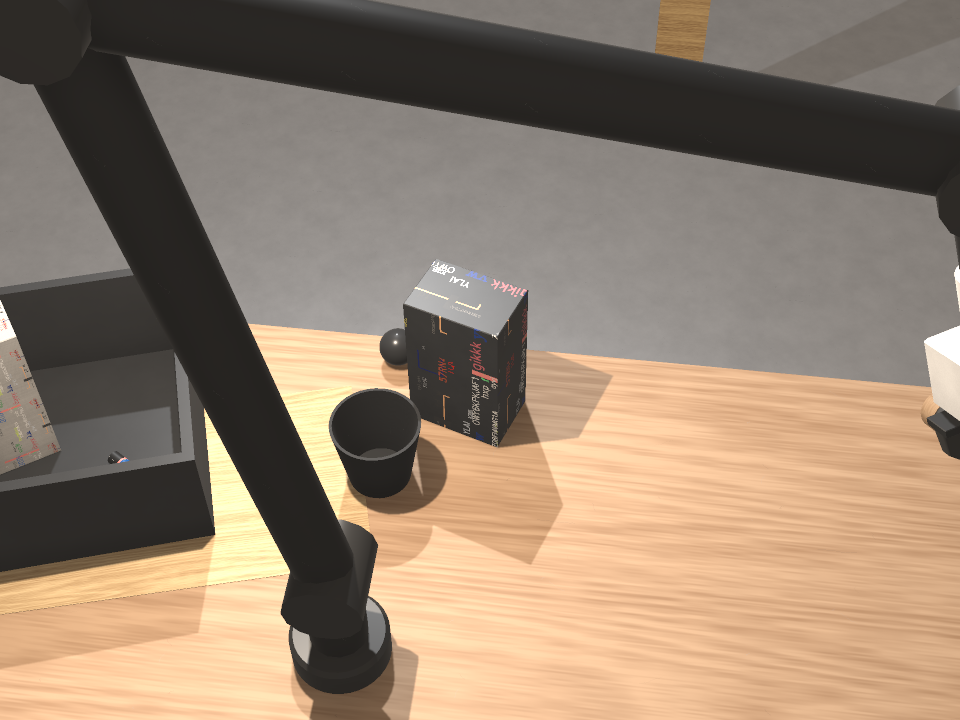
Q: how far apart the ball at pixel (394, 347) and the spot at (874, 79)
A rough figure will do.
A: Around 7 feet
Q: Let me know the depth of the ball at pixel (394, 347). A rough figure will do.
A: Around 5 feet
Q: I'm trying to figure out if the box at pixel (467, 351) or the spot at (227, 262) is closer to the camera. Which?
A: The box at pixel (467, 351)
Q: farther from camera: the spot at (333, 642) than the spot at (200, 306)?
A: Yes
